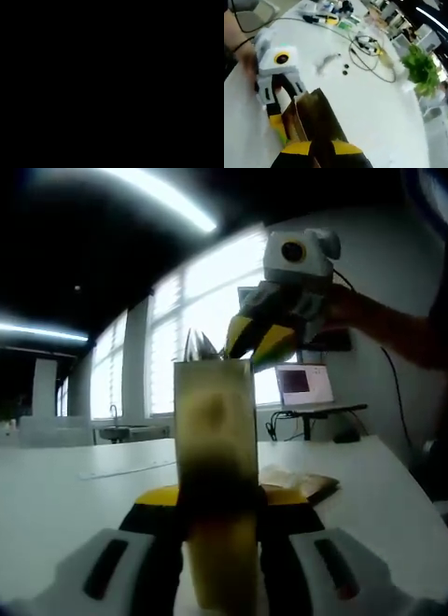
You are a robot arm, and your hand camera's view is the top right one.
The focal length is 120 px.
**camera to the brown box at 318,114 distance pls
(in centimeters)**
14.0 centimeters

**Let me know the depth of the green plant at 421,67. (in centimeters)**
63.9 centimeters

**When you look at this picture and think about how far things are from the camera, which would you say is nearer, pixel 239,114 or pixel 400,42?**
pixel 239,114

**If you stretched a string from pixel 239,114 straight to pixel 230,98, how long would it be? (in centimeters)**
4.8 centimeters

